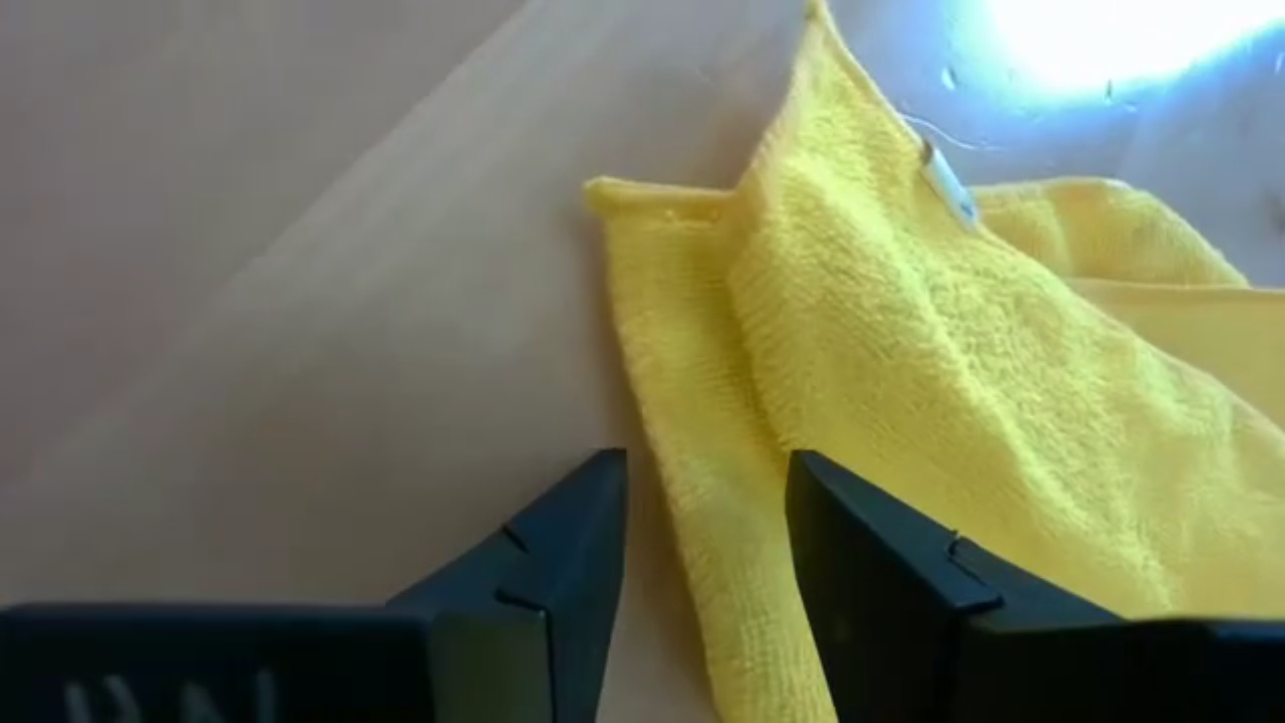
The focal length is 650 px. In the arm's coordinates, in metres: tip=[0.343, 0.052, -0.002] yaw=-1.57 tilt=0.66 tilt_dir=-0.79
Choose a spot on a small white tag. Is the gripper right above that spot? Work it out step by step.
Small white tag: pixel (946, 185)
Where the gripper would land: (700, 480)
Gap right in the image ≈ 0.061 m
Gap up in the image ≈ 0.061 m
Image right, in the arm's axes = (cos(yaw), sin(yaw)) = (cos(-1.57), sin(-1.57)) = (0.001, -1.000)
Image up, in the arm's axes = (-sin(yaw), cos(yaw)) = (1.000, 0.001)
Move = gap right × image right + gap up × image up = 0.061 × (0.001, -1.000) + 0.061 × (1.000, 0.001) = (0.061, -0.061) m
New position = tip + move = (0.343, 0.052) + (0.061, -0.061) = (0.404, -0.009) m
Length of the move = √(0.061² + (-0.061)²) = 0.086 m
Lined up (within 0.02 m)? 0.086 ≥ 0.02, so no
